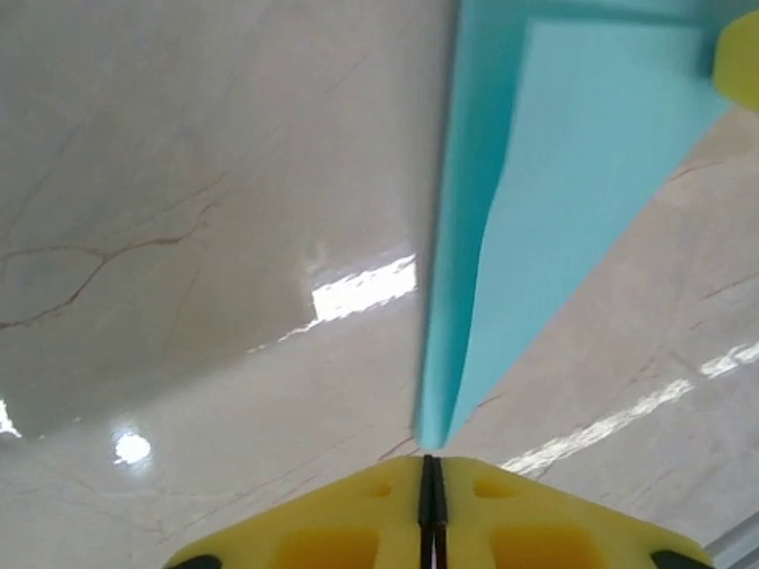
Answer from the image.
How big is the sideways gap from the hand to the paper plane at (595, 109), and which way (inches)? Answer: 1.4 right
Tell me whether the jaws would still fall short of the paper plane at (595, 109) once pushed 4 inches along their axis. Answer: nope
